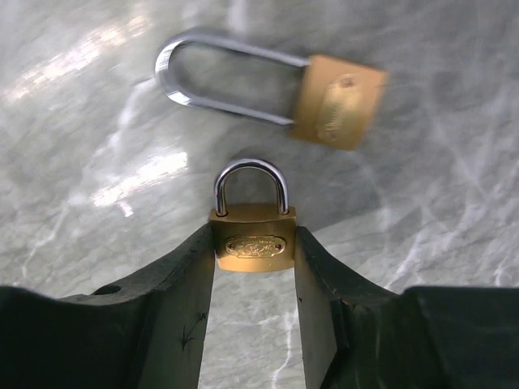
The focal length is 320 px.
Operator: If someone viewed this photo upside down, would the shackle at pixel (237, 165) look higher than the padlock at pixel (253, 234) to them?
Robot: No
Operator: If the screen darkens row by row starting at the bottom, which of the padlock or the shackle goes dark first?
Robot: The padlock
